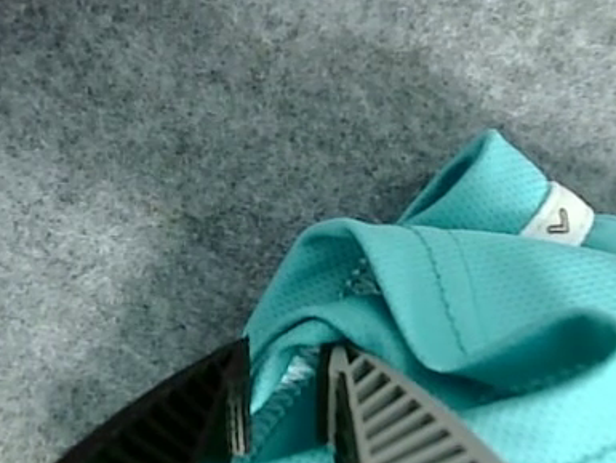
Checking: how far is the white neck label located at (564, 220) from my camera right now? I need it in cm.
about 13.3 centimeters
how wide would u say the white neck label located at (564, 220) is
I need it in cm.
about 1.0 centimeters
